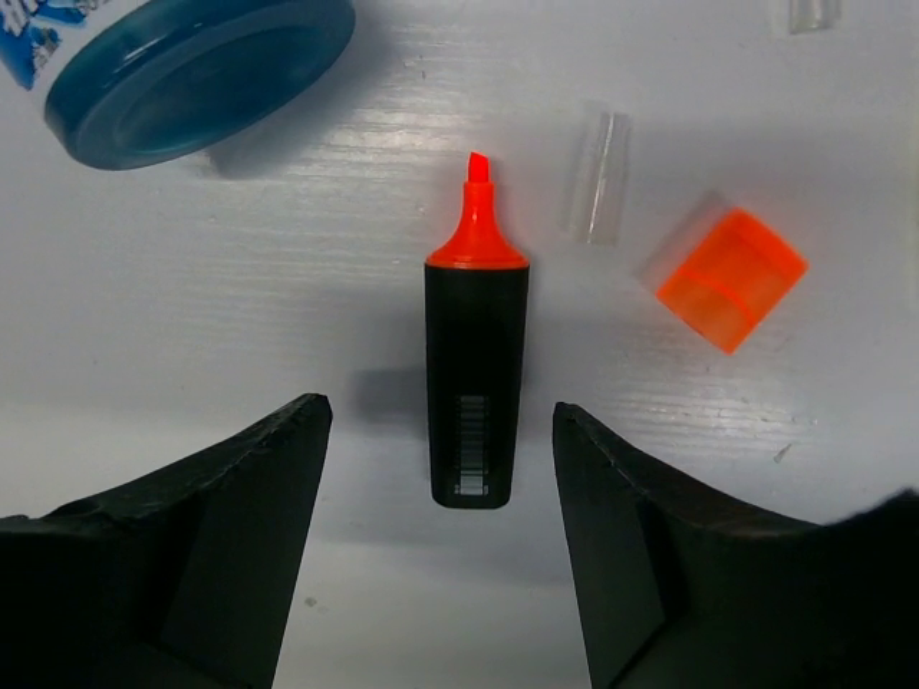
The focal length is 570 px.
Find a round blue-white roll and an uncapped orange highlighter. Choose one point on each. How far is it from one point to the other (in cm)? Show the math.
Round blue-white roll: at (200, 65), depth ≈ 10.2 cm
Uncapped orange highlighter: at (477, 361), depth ≈ 15.0 cm
Offset in the image plane ≈ 7.6 cm
Depth offset = 15.0 − 10.2 = 4.8 cm
Straight-line distance = √(offset in the image plane² + depth offset²) = √(7.6² + 4.8²) = 9.0 cm
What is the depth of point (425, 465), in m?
0.176
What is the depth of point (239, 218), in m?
0.156
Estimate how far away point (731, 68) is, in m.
0.141
